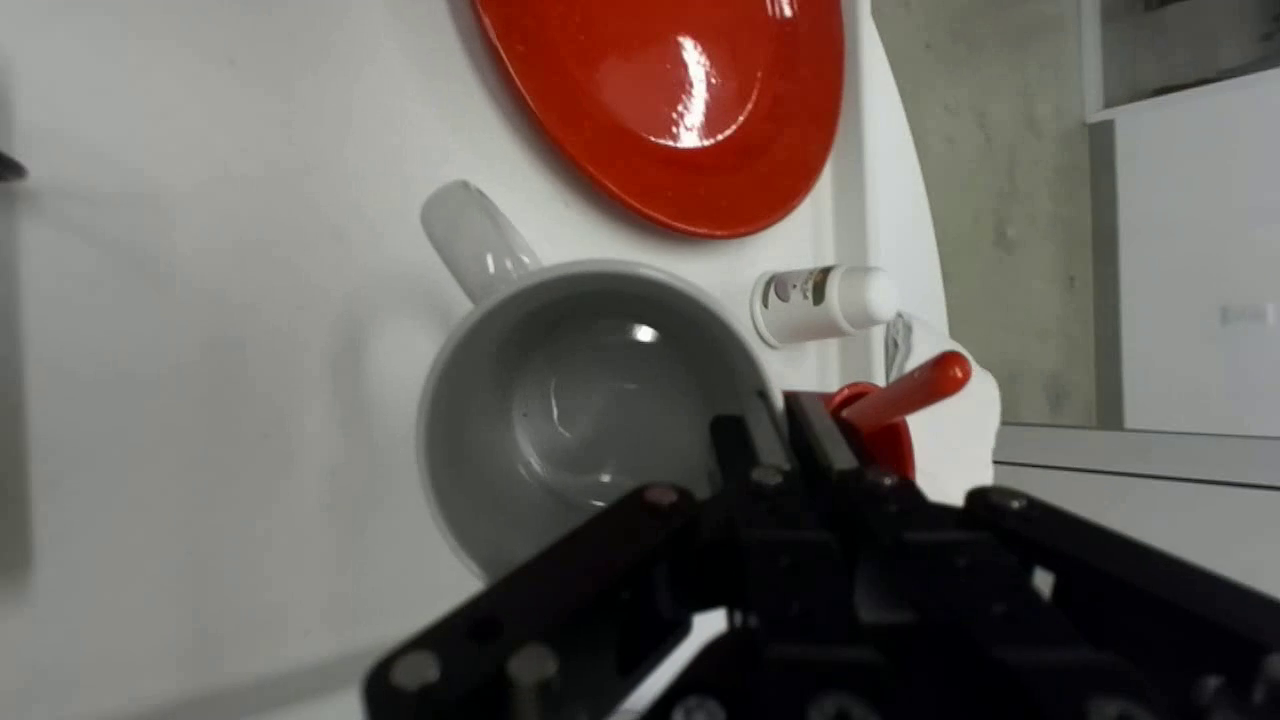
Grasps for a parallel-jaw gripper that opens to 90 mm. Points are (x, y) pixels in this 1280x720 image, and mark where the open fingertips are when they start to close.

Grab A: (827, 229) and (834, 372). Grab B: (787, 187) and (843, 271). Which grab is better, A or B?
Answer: A

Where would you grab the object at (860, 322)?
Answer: [[825, 246], [835, 355]]

